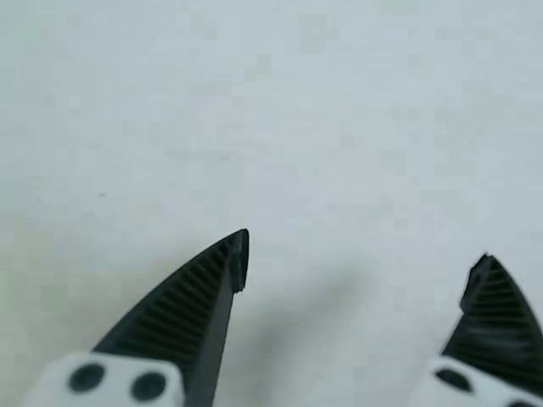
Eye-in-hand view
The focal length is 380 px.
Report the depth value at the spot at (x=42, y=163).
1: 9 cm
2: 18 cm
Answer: 2
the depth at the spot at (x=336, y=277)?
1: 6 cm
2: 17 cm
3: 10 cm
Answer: 2
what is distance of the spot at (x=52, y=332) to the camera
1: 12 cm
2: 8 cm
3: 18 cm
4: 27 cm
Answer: 3
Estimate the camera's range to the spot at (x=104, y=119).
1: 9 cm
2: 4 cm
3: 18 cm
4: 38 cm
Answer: 3
